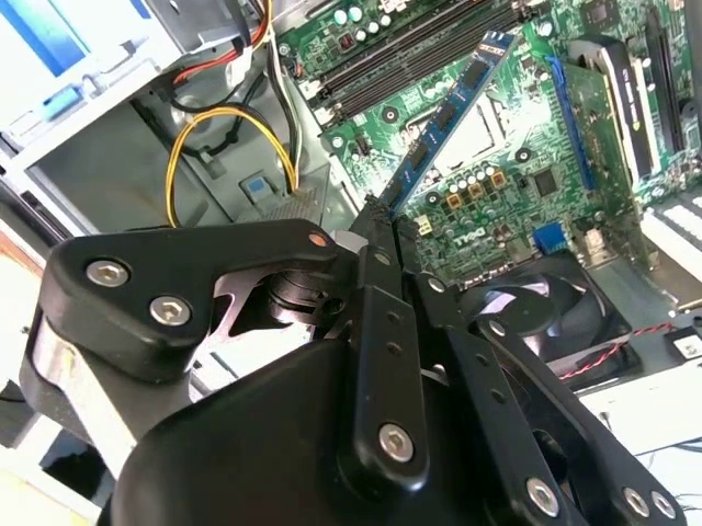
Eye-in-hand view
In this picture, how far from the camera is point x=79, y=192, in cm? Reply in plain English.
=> Relative to the camera, point x=79, y=192 sits at a depth of 21.2 cm.
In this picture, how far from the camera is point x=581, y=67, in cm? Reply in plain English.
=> The camera sees point x=581, y=67 at a depth of 25.9 cm.
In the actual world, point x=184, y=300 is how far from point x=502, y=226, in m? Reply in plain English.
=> The segment joining point x=184, y=300 and point x=502, y=226 has a length of 0.321 m.
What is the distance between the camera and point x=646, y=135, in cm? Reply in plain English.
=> The depth of point x=646, y=135 is 24.9 cm.
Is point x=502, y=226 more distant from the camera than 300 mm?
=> Yes.
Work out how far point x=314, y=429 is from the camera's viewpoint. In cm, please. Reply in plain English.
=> From the viewpoint of this photo, point x=314, y=429 is 6.7 cm away.
